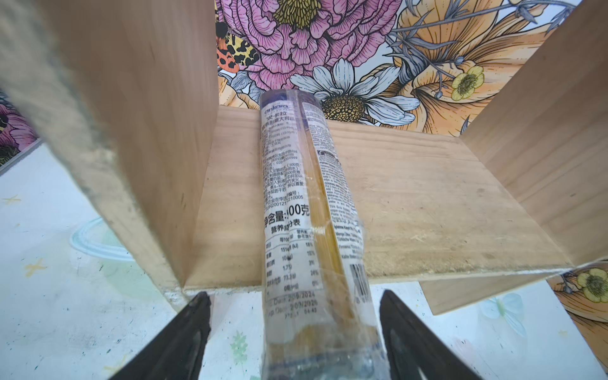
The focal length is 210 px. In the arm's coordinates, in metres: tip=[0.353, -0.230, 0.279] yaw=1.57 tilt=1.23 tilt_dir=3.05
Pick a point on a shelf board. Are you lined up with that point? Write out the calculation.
Shelf board: at (446, 224)
Spot straight below the gripper: (286, 318)
Gap right in the picture ≈ 0.170 m
Gap up in the picture ≈ 0.091 m
Picture right, in the arm's axes = (cos(yaw), sin(yaw)) = (cos(1.57), sin(1.57)) = (0.001, 1.000)
Picture up, in the arm's axes = (-sin(yaw), cos(yaw)) = (-1.000, 0.001)
Move = gap right × picture right + gap up × picture up = 0.170 × (0.001, 1.000) + 0.091 × (-1.000, 0.001) = (-0.091, 0.170) m
Target = tip + move = (0.353, -0.230) + (-0.091, 0.170) = (0.262, -0.060) m
Distance to move = √((-0.091)² + 0.170²) = 0.193 m
Lined up (within 0.02 m)? 0.193 ≥ 0.02, so no
